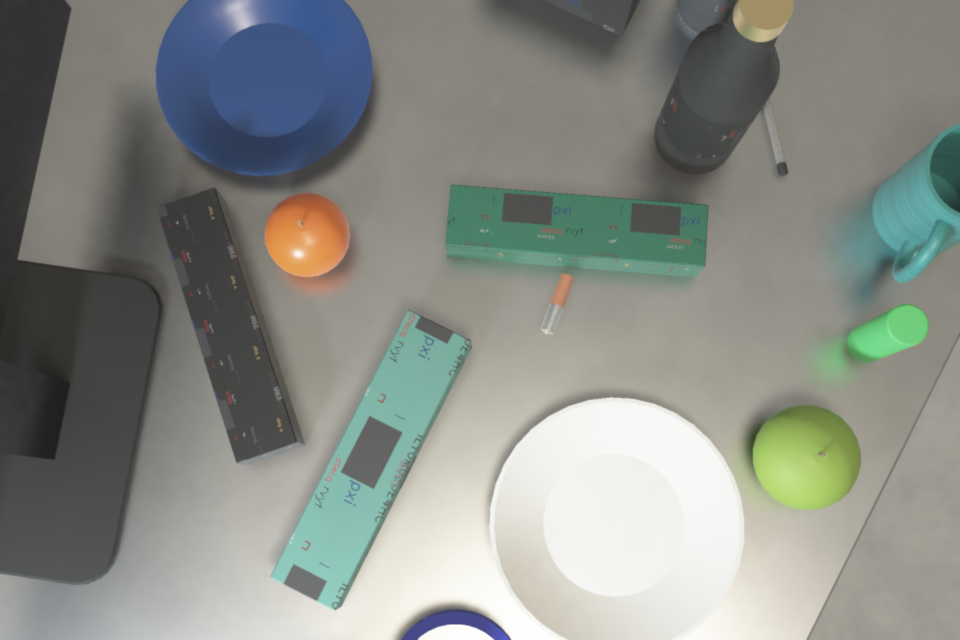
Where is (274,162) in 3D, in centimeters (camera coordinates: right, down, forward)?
(-14.9, -11.4, 86.6)

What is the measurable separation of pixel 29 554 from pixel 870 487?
59.0cm

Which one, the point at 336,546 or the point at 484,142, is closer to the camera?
the point at 336,546

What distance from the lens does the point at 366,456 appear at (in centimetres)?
81.0

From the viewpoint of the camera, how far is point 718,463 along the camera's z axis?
824 millimetres

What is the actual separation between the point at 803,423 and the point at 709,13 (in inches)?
11.80

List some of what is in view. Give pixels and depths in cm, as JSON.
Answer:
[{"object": "plate", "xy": [616, 523], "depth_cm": 83.6}, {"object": "box", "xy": [372, 461], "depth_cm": 81.0}]

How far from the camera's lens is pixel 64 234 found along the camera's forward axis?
0.876 metres

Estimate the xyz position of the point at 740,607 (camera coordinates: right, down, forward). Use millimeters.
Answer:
(181, 200, 831)

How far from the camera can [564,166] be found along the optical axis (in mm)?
882

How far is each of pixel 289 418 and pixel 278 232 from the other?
12.8cm

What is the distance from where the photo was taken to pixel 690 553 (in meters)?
0.830

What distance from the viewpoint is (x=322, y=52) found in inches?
35.16

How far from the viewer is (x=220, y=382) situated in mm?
819

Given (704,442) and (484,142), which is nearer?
(704,442)

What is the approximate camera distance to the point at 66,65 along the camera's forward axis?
2.943 feet

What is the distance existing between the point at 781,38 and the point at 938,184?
15.8 cm
